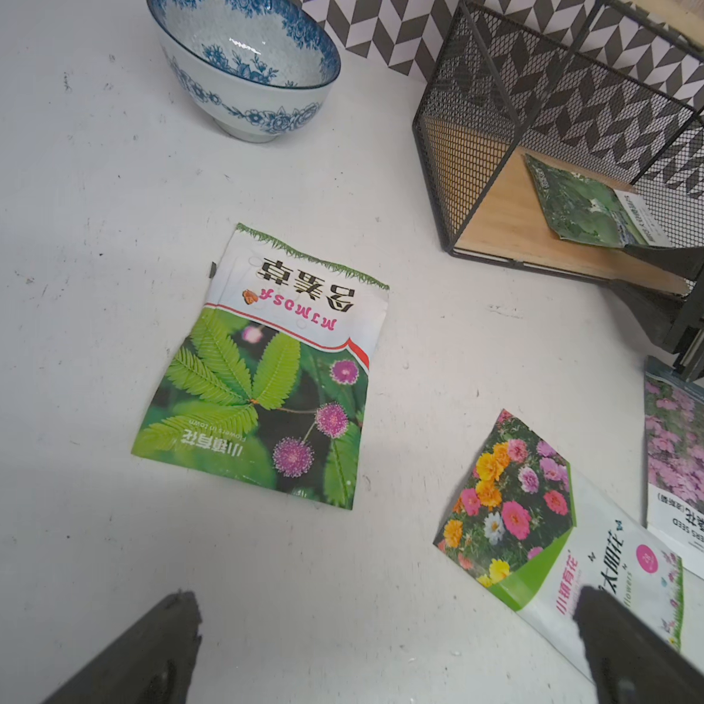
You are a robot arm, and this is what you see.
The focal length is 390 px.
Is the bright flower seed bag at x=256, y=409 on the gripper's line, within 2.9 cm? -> No
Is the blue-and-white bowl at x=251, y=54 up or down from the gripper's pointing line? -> Up
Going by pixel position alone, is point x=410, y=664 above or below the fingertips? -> Below
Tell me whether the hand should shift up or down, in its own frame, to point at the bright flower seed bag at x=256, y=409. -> Down
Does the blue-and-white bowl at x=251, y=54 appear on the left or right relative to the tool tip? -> Left
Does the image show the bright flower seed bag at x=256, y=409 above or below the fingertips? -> Above
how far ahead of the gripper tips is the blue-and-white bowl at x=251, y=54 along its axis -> Around 305 mm
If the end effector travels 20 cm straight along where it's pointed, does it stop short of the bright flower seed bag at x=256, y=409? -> No
